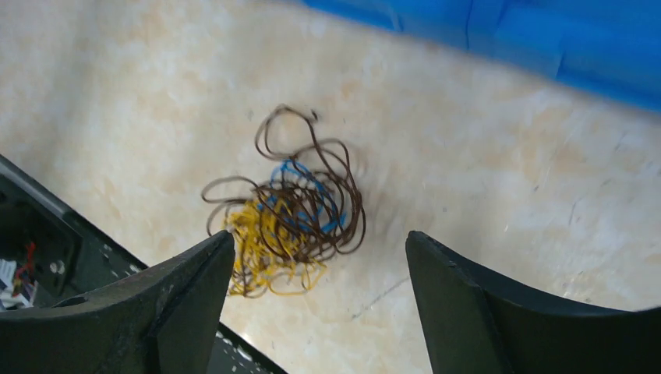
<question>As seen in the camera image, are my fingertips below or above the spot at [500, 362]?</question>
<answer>above</answer>
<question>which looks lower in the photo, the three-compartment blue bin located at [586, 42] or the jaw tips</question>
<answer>the jaw tips</answer>
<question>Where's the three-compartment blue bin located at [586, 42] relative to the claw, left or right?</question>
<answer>right</answer>
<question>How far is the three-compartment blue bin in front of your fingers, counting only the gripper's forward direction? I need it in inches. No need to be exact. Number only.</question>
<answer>2</answer>
